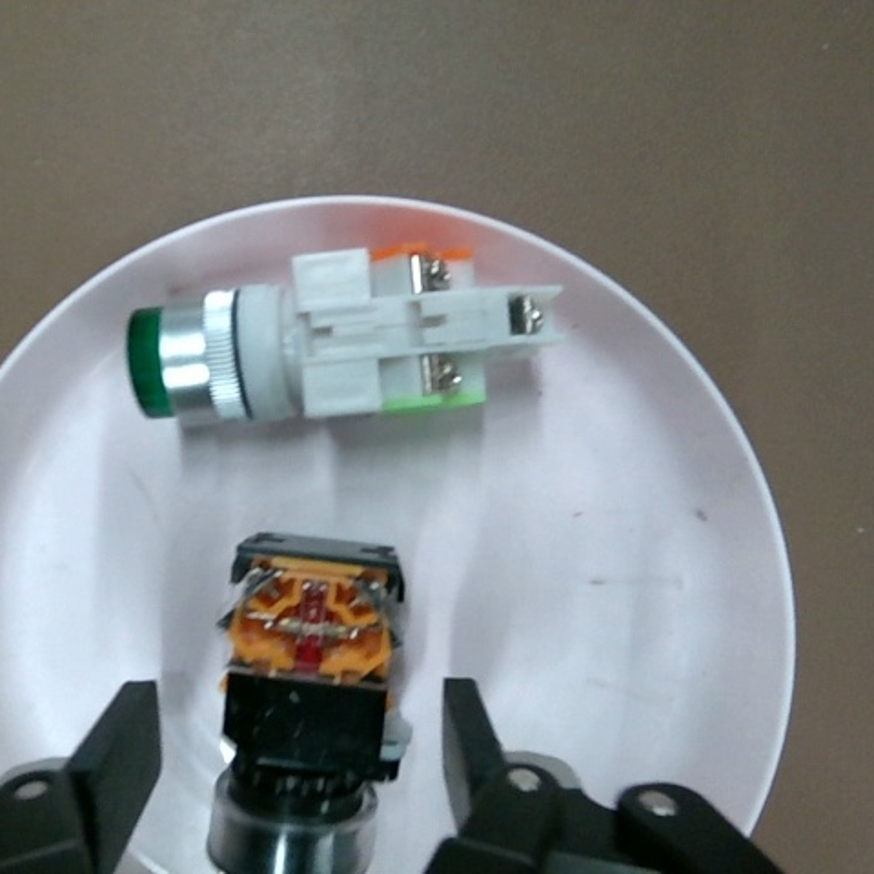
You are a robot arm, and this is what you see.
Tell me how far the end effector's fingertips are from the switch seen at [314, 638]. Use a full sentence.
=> The switch seen at [314, 638] is located 1.3 in from the end effector's fingertips.
